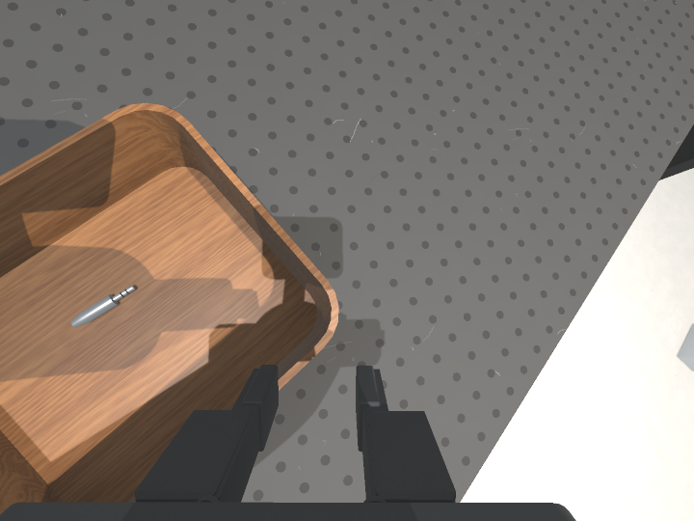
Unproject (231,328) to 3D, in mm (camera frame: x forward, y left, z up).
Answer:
(235, 81, -48)

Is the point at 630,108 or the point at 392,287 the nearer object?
the point at 392,287

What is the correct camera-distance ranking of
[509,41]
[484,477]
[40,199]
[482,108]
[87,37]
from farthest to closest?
[484,477] > [509,41] > [482,108] > [87,37] > [40,199]

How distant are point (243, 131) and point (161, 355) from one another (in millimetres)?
176

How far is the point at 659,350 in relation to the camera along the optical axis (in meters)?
1.434

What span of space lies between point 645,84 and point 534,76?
0.142 metres

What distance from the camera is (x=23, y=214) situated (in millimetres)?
185

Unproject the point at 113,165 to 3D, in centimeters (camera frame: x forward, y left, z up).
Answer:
(20.3, 14.2, 5.8)

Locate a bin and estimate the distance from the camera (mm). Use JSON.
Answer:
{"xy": [159, 333], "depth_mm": 226}

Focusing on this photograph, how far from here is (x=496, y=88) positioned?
0.324 metres

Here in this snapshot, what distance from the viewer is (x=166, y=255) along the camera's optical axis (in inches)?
9.26

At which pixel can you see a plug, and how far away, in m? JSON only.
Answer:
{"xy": [99, 308], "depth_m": 0.214}

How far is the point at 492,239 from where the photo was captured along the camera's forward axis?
29.4cm

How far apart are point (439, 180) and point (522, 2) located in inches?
9.19

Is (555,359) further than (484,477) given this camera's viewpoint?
Yes

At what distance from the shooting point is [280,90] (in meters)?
0.278

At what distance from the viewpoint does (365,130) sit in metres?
0.288

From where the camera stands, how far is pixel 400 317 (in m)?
0.265

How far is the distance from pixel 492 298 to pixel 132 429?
279 millimetres
